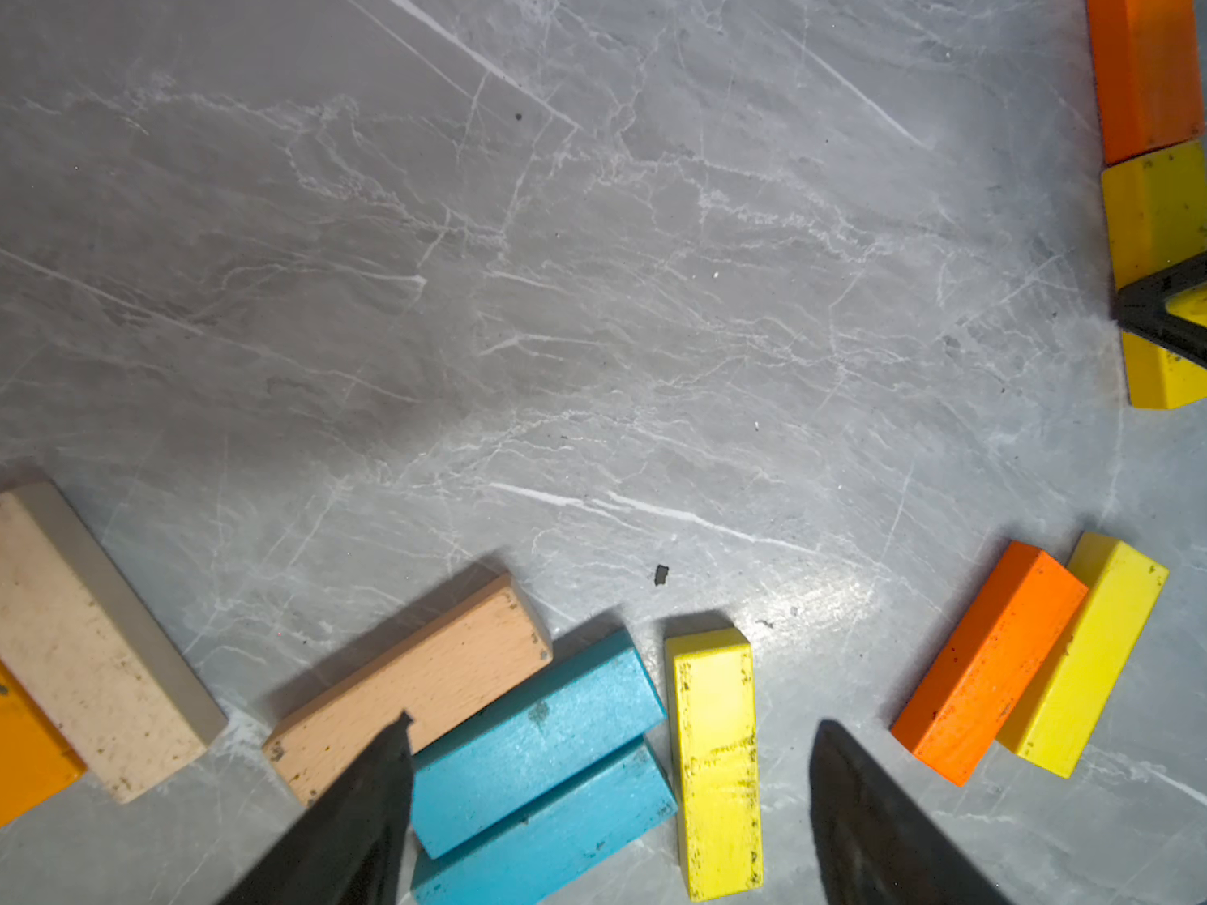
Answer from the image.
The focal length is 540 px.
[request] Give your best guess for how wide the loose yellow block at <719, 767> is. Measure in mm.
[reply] Best guess: 31 mm.
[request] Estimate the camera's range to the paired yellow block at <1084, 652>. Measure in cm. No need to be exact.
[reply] Depth: 22 cm.
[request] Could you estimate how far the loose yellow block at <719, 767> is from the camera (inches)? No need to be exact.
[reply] Depth: 8 in.
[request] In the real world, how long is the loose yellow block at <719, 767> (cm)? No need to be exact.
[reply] Best guess, 9 cm.
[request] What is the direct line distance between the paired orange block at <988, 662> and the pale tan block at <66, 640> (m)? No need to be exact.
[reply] Straight line: 0.31 m.
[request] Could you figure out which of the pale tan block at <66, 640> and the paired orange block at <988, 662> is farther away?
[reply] The paired orange block, by depth.
